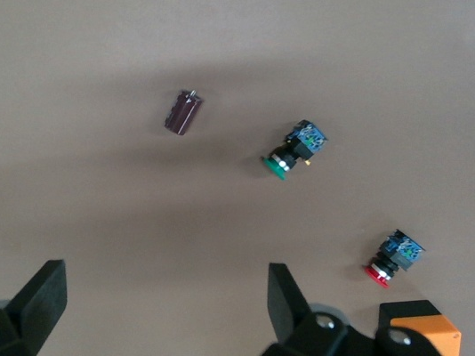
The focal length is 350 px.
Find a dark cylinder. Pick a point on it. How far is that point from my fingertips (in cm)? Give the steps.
Where the fingertips would meet: pixel (169, 269), depth ≈ 16.4 cm
Dark cylinder: pixel (181, 112), depth ≈ 42.5 cm
Forward = object depth - fingertip depth = 42.5 - 16.4 = 26.1 cm
Right of the fingertips ≈ -0.2 cm
Down from the fingertips ≈ -9.8 cm
Straight-line distance = √(forward² + right² + down²) = √(26.1² + (-0.2)² + (-9.8)²) = 27.9 cm
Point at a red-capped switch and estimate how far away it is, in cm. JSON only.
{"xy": [393, 256], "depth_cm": 47.2}
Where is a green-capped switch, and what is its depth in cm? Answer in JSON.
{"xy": [294, 149], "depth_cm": 43.7}
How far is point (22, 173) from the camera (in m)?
0.472
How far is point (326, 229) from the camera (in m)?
0.492
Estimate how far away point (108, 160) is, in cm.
46.7
